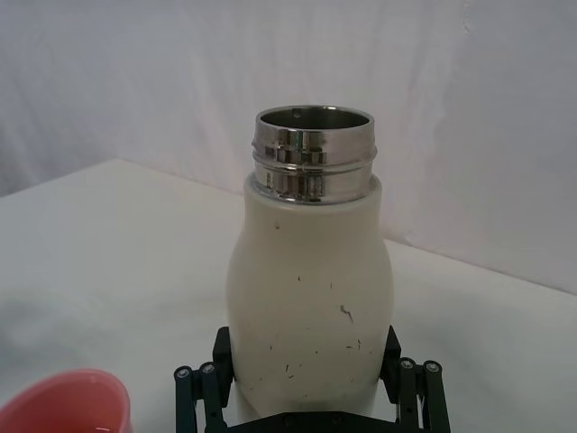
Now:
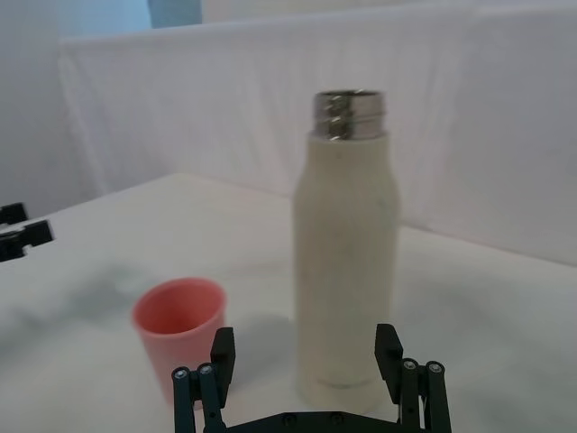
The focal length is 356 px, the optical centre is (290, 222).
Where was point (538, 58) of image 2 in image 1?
[558, 48]
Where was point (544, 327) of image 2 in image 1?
[548, 392]
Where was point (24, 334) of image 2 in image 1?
out of view
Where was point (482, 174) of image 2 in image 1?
[473, 187]
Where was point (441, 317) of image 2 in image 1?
hidden
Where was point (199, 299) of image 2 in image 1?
[97, 399]
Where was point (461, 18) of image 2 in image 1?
out of view
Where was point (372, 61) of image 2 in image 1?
[346, 39]
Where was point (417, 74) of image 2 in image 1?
[402, 59]
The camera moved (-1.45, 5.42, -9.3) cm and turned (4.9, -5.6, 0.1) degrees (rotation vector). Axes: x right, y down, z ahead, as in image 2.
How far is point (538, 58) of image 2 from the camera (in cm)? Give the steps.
In image 1: (558, 48)
Lens distortion: small
With the camera's turn undone = (558, 48) rotated by (-4.9, 5.6, -0.1) degrees = (604, 71)
Disparity in x = 604 - 538 = 66 px
Pixels from centre = 604 - 290 = 314 px
Depth = (focal length · move right - pixels from centre · move ahead) / disparity = (356 · (-1.45) - 314 · (-9.3)) / 66 = (-516.2 - (-2920.2)) / 66 = 2404 / 66 = 36.4 cm
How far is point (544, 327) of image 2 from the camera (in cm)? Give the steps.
In image 1: (548, 392)
Lens distortion: small
With the camera's turn undone = (548, 392) rotated by (-4.9, 5.6, -0.1) degrees = (621, 447)
Disparity in y = 447 - 327 = 120 px
Pixels from centre = 447 - 222 = 225 px
Depth = (focal length · move down - pixels from centre · move ahead) / disparity = (356 · 5.42 - 225 · (-9.3)) / 120 = (1929.52 - (-2092.5)) / 120 = 4022.02 / 120 = 33.5 cm
